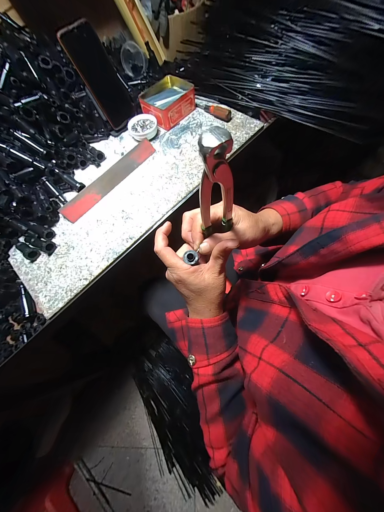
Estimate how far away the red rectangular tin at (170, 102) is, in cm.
46.2
